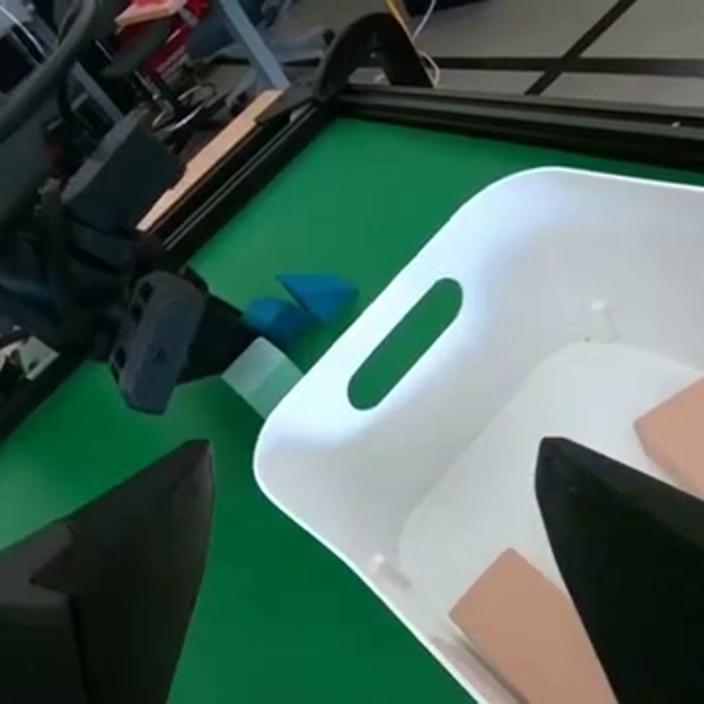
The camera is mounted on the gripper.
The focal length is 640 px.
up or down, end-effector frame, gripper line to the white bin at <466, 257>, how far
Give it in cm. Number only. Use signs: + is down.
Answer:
-1.2
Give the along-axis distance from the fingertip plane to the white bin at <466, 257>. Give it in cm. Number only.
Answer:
11.6
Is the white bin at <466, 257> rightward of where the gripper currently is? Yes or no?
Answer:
yes
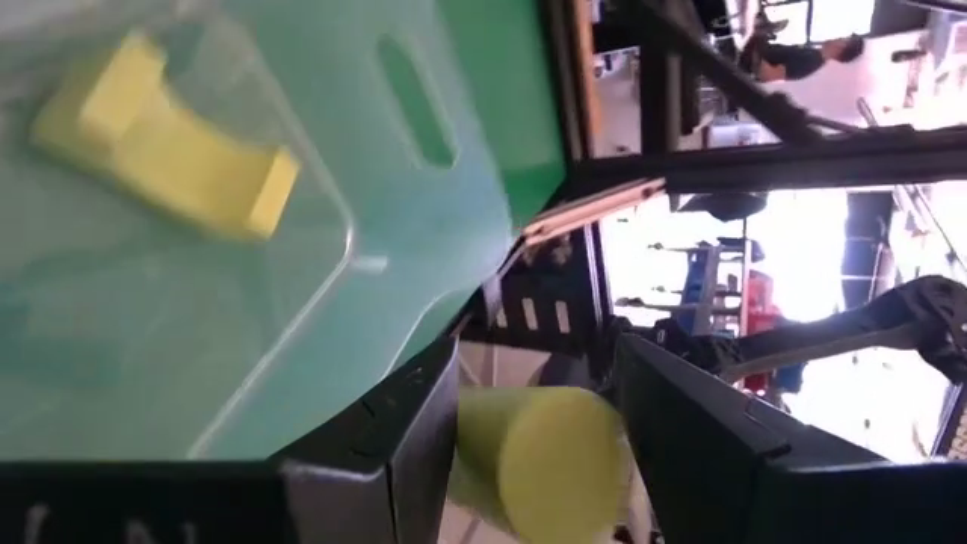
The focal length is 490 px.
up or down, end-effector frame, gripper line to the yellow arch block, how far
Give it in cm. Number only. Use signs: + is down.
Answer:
-4.4
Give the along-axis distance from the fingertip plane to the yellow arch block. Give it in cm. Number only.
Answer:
5.9
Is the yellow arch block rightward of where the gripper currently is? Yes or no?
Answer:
no
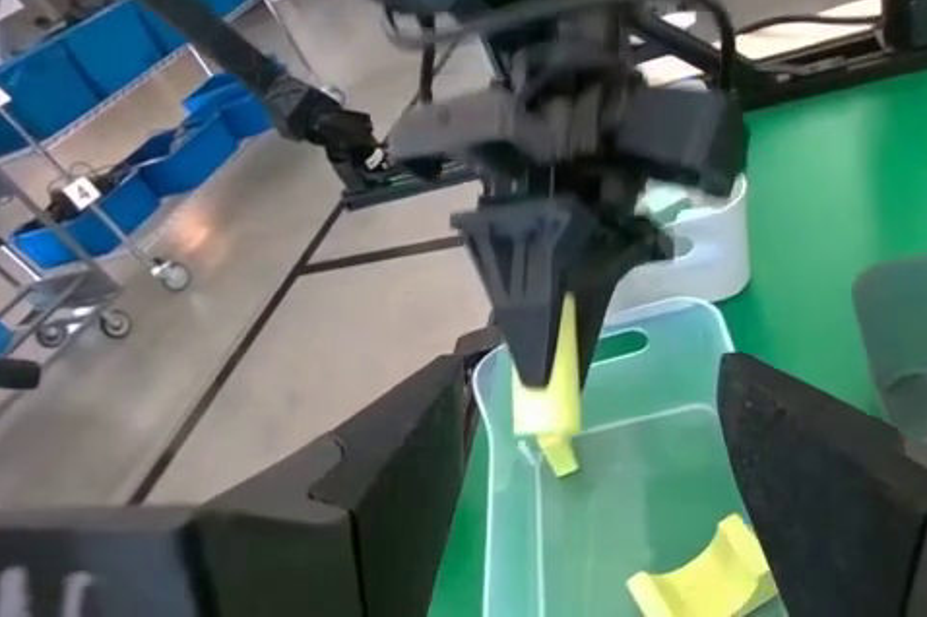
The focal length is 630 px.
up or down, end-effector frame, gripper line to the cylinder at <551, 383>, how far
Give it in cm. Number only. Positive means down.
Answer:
+7.9
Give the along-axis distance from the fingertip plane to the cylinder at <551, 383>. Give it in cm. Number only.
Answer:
13.2
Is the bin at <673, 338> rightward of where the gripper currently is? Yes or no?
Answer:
yes
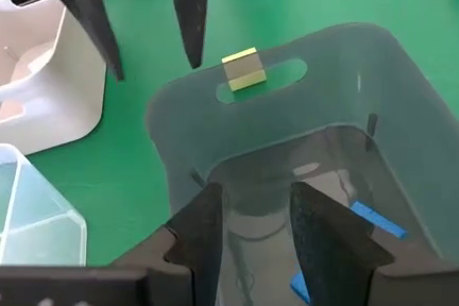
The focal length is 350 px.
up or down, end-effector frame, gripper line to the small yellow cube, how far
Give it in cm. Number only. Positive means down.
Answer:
-2.3
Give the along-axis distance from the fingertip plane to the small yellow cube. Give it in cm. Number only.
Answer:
10.1
